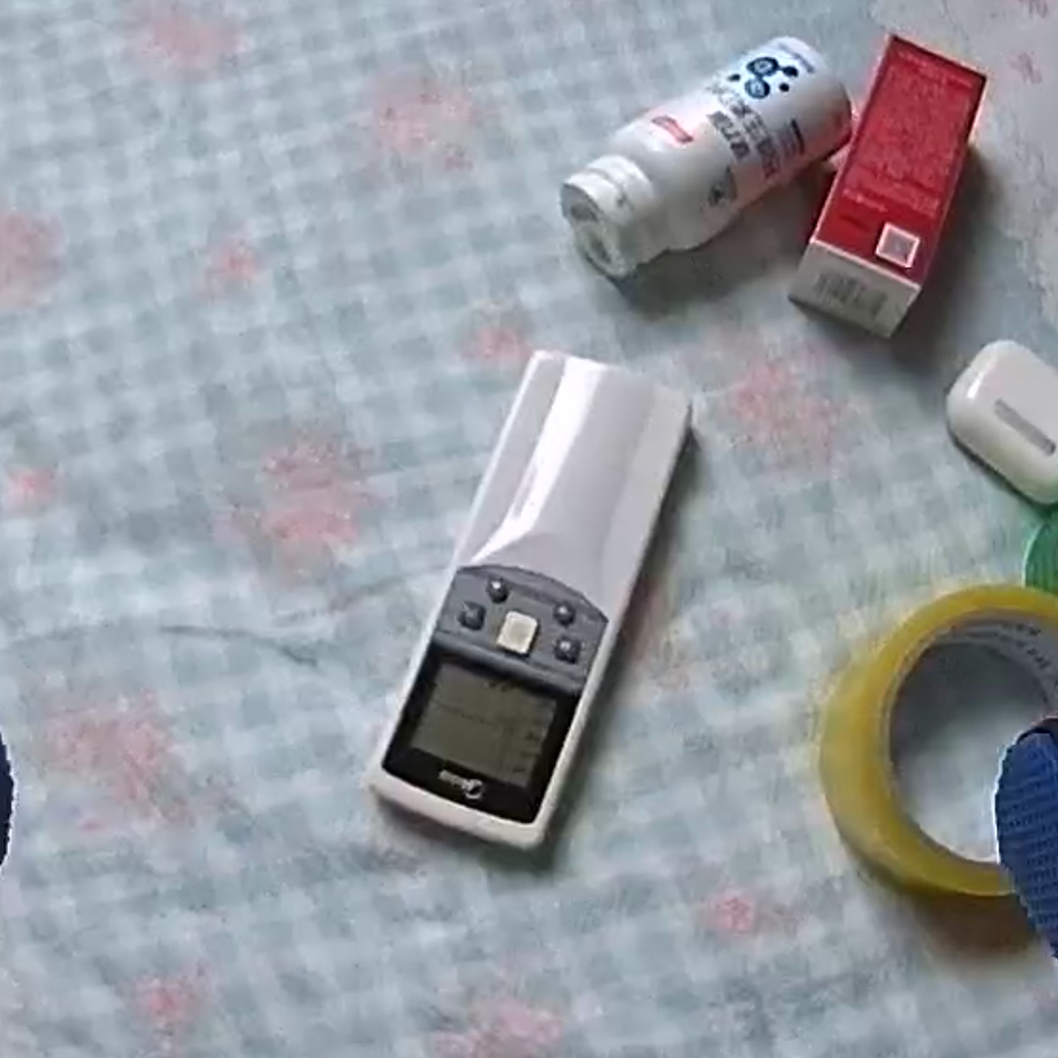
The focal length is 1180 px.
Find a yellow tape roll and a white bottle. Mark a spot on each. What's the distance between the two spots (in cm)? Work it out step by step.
Yellow tape roll: pixel (1055, 644), depth ~ 33.8 cm
White bottle: pixel (682, 169), depth ~ 39.2 cm
Gap across the image ~ 19.2 cm
Depth gap = 39.2 - 33.8 = 5.4 cm
Distance = sqrt(gap across the image**2 + depth gap**2) = sqrt(19.2**2 + 5.4**2) = 19.9 cm
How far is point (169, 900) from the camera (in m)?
0.33
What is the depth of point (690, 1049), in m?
0.31
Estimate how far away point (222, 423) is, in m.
0.40
